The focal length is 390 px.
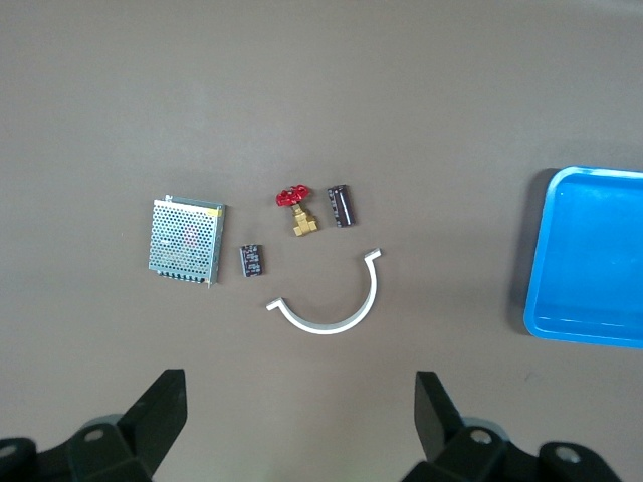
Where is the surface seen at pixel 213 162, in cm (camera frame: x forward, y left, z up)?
(60.6, 17.3, 13.0)

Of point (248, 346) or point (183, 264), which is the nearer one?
point (183, 264)

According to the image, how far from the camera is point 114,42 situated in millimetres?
585

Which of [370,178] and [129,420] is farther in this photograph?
[370,178]

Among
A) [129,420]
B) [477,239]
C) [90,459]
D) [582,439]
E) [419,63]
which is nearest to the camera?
[90,459]

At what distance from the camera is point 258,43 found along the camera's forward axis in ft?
1.89

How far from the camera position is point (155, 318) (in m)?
0.65

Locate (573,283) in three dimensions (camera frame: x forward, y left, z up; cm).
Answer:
(61.0, -39.2, -6.1)

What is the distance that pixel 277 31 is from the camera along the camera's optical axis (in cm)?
57.2

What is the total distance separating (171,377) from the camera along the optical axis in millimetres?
142

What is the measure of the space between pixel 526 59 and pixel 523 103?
0.203 feet

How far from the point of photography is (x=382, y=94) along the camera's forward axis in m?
0.58

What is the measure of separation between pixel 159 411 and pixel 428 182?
1.764 feet

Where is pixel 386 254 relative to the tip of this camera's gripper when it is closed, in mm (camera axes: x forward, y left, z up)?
(453, -108, 47)

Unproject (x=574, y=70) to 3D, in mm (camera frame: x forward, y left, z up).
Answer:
(562, -363, 254)

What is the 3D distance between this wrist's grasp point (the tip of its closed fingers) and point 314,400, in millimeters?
537

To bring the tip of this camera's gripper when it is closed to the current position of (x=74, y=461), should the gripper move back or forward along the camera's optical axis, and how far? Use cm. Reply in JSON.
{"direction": "back", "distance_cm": 7.0}

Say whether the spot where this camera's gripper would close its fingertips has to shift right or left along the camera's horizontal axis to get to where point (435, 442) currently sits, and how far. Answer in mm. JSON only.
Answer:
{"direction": "right", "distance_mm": 45}

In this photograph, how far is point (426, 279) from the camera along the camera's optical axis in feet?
2.03

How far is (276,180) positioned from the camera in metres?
0.61

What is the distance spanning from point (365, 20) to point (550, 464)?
1.989 ft

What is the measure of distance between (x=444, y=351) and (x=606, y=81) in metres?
0.47

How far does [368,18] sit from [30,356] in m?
0.79

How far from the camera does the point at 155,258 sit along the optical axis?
23.61 inches

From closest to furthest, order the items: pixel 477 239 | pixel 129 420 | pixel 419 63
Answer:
pixel 129 420, pixel 419 63, pixel 477 239

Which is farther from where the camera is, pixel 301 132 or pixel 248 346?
pixel 248 346

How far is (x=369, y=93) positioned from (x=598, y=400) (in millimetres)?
621
